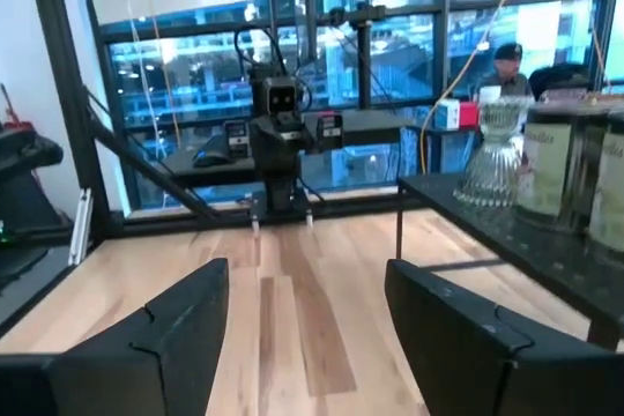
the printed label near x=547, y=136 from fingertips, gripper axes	19.1 centimeters to the right, then 1.0 centimeters up, then 18.1 centimeters forward
